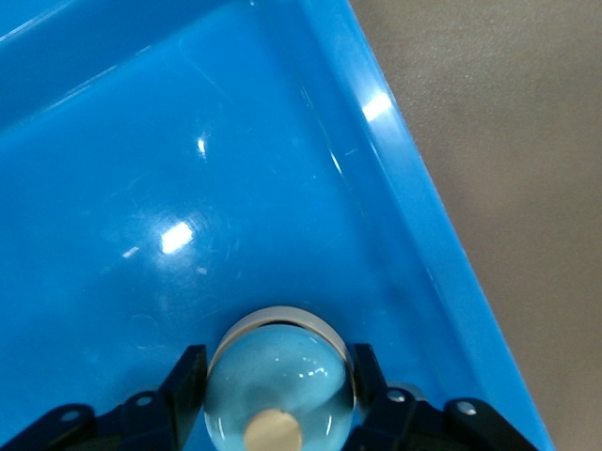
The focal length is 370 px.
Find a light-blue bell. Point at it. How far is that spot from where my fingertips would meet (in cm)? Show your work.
Where the fingertips would meet: at (279, 359), depth ≈ 16.4 cm
Light-blue bell: at (280, 380), depth ≈ 12.4 cm
Forward = object depth − fingertip depth = 12.4 − 16.4 = -4.0 cm
Right of the fingertips ≈ 0.3 cm
Down from the fingertips ≈ -0.7 cm
Distance = √(forward² + right² + down²) = √((-4.0)² + 0.3² + (-0.7)²) = 4.1 cm
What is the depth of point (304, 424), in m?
0.122
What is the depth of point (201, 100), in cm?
15.2
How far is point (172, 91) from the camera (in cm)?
15.3
